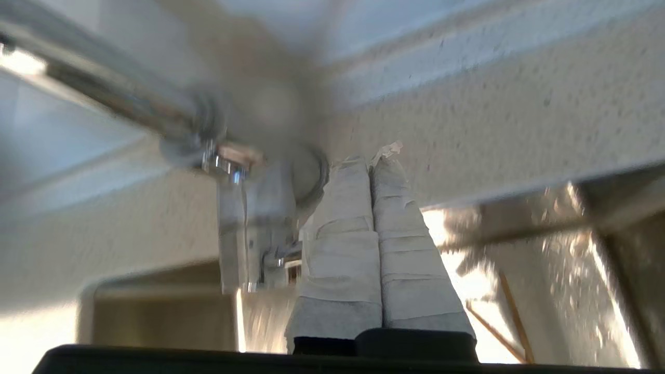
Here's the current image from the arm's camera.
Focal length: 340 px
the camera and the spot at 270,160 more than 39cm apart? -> No.
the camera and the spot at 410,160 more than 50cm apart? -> No.
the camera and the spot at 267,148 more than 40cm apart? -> No.
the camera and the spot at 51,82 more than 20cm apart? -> No.
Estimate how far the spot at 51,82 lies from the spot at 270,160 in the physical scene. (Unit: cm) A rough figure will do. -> 11cm.
